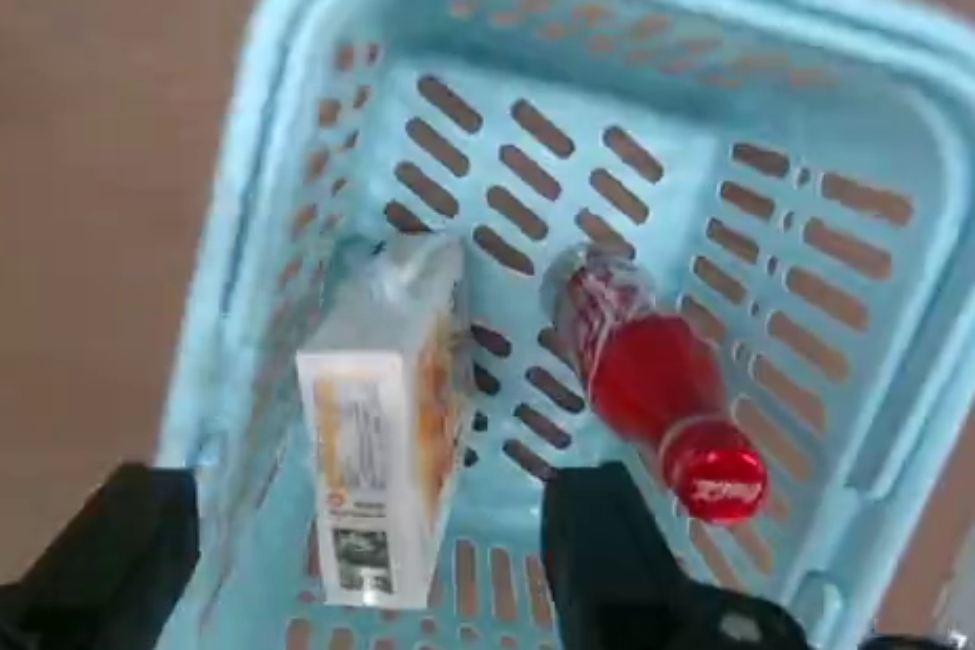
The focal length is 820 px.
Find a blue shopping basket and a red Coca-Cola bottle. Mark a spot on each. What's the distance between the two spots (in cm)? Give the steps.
Blue shopping basket: pixel (526, 72), depth: about 39.1 cm
Red Coca-Cola bottle: pixel (652, 377), depth: about 28.5 cm
Gap across the image: about 13.0 cm
Depth gap = 39.1 - 28.5 = 10.6 cm
Total distance = sqrt(gap across the image^2 + depth gap^2) = sqrt(13.0^2 + 10.6^2) = 16.8 cm
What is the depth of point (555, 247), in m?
0.41
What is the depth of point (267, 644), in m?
0.34
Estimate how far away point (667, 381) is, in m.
0.28
